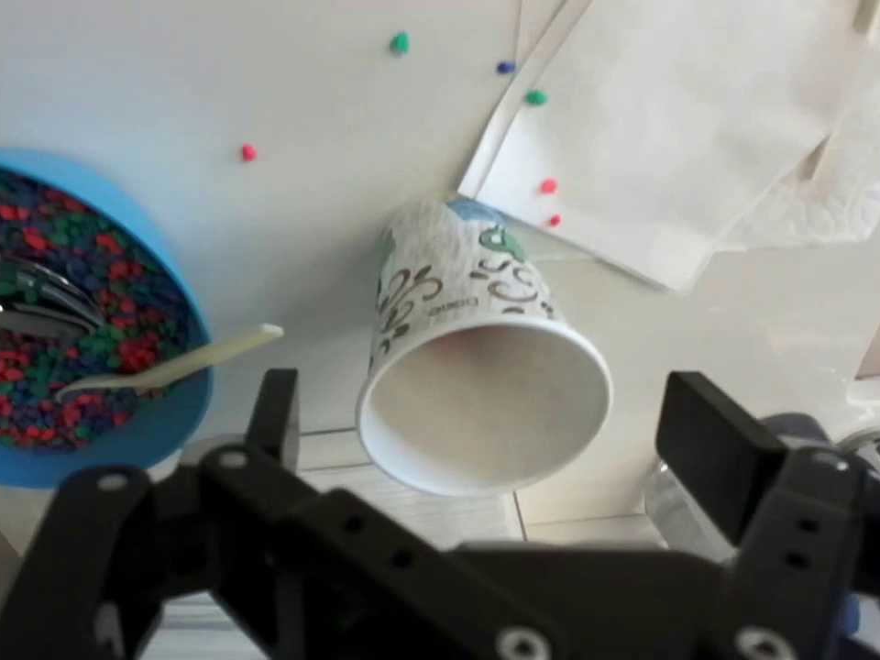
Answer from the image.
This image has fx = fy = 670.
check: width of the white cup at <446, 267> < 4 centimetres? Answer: Nope.
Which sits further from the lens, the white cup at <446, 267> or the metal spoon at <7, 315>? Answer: The metal spoon.
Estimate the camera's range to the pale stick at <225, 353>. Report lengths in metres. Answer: Approx. 0.258 metres.
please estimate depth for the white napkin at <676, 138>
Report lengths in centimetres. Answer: Approx. 28.8 centimetres.
